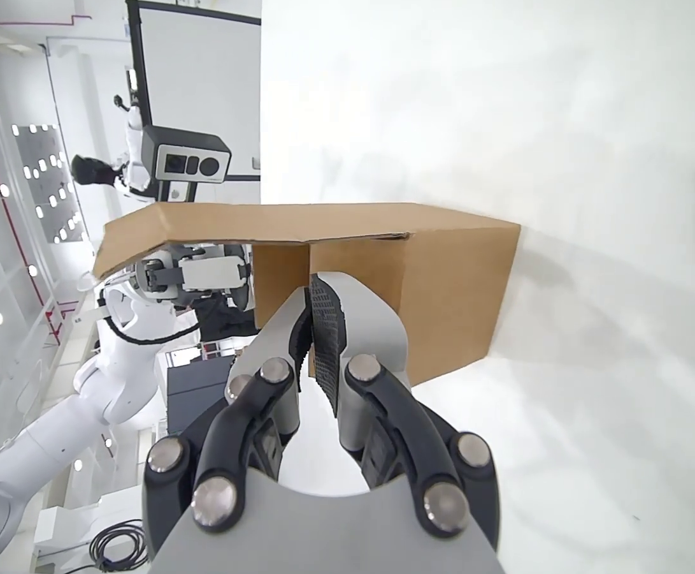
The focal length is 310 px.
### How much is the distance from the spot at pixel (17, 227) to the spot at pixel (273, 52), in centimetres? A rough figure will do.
650 centimetres

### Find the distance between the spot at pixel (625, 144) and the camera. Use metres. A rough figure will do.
0.11 metres

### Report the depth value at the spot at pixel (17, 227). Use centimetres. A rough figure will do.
439 centimetres

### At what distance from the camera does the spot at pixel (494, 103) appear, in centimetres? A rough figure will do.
16 centimetres

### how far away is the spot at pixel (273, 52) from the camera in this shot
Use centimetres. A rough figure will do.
46 centimetres

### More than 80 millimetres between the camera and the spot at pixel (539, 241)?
yes

